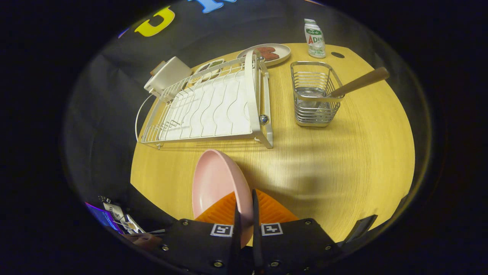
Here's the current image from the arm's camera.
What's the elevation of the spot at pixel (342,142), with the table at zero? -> 0.0 cm.
